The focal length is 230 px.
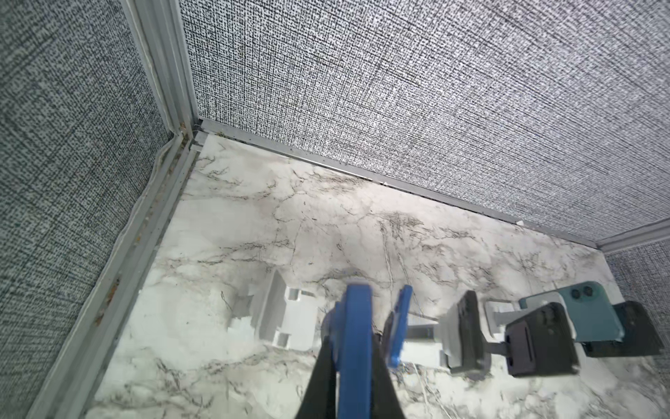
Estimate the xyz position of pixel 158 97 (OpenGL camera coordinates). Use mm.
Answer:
(-288, 170, -362)

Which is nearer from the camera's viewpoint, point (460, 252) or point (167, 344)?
point (167, 344)

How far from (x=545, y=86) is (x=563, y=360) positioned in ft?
1.201

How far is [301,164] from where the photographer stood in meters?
0.446

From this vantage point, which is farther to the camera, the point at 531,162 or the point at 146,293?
the point at 531,162

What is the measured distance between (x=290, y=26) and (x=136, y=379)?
43.7cm

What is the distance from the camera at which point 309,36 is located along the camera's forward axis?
0.328m

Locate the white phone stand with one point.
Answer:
[286, 317]

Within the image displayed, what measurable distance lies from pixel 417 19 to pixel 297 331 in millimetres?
420

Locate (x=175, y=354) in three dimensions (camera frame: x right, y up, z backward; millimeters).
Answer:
(-196, -151, -271)

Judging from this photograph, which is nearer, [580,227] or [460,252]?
[460,252]

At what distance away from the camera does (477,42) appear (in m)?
0.324

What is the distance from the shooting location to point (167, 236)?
0.317 metres

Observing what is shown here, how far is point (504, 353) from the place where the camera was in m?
0.357

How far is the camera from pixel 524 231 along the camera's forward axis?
2.026 feet

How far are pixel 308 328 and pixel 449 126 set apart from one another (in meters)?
0.409

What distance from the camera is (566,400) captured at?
0.443m

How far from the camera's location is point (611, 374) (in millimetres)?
518
